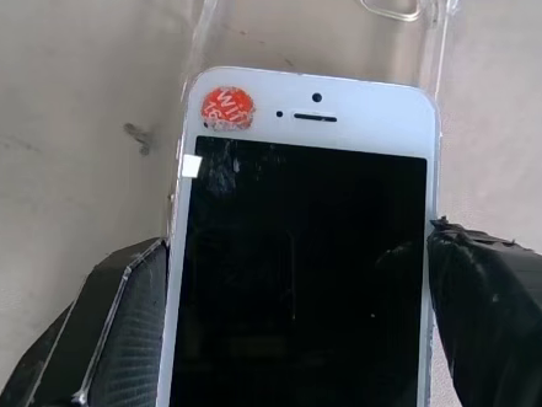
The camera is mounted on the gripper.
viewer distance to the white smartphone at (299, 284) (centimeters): 9.8
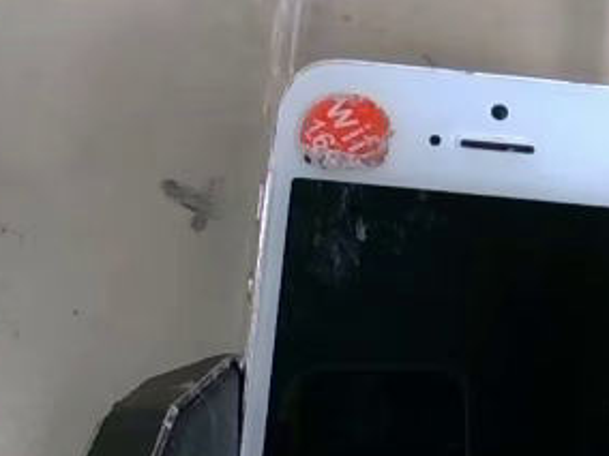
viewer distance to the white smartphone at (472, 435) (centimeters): 9.4
